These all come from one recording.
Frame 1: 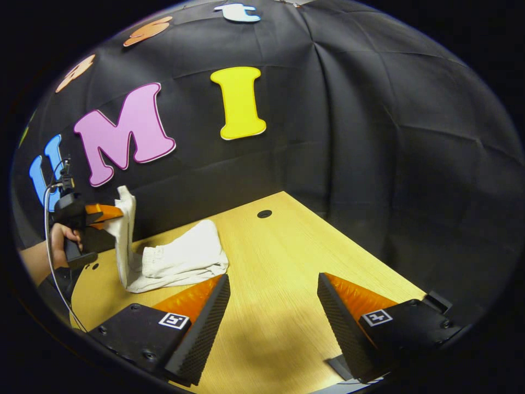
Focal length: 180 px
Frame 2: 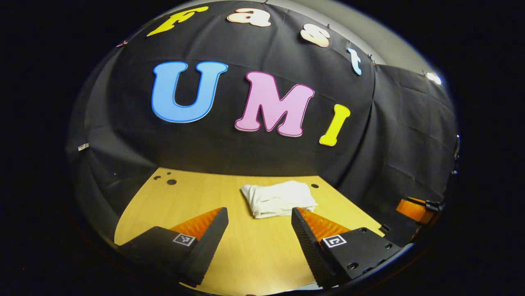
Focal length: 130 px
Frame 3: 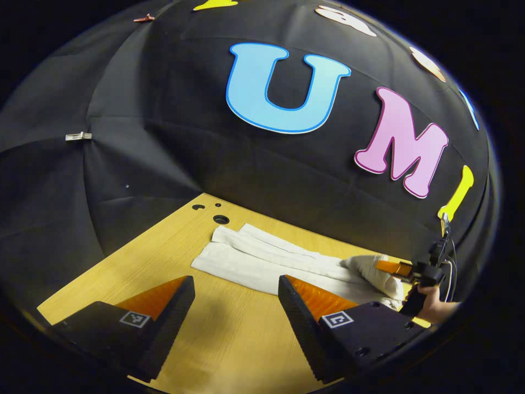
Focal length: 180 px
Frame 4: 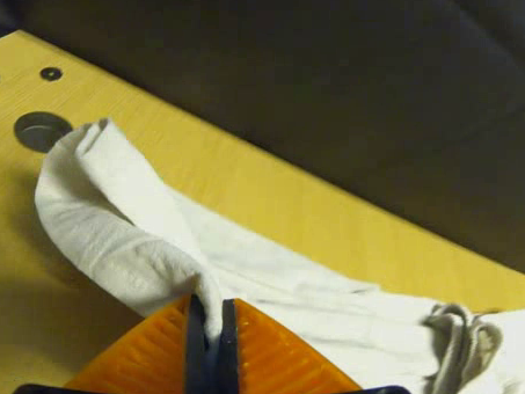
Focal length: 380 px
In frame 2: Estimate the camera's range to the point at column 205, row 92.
It's about 423 millimeters away.
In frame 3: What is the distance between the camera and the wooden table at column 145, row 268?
Roughly 276 millimeters from the viewpoint.
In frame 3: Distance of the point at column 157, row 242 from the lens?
The depth is 362 millimeters.
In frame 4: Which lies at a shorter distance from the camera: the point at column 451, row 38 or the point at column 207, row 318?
the point at column 207, row 318
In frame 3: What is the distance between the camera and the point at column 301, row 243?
Roughly 555 millimeters.
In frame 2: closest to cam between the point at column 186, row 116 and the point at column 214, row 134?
Going with the point at column 186, row 116.
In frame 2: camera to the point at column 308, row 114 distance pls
Close to 576 millimeters.
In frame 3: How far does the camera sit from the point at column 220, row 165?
560 millimeters.
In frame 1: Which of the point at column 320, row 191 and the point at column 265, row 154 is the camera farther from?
The point at column 320, row 191 sits farther back.
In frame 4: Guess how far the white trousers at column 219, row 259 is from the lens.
277 millimeters.
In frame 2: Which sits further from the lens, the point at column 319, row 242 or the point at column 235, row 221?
It's the point at column 235, row 221.
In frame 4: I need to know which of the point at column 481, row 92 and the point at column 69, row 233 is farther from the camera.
The point at column 481, row 92 lies farther out.
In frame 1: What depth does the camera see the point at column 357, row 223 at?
I'd estimate 769 millimeters.
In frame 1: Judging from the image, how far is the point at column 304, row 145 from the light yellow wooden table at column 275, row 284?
About 612 millimeters apart.
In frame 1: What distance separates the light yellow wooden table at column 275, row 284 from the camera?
Roughly 341 millimeters from the viewpoint.
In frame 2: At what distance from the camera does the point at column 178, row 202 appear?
The depth is 463 millimeters.
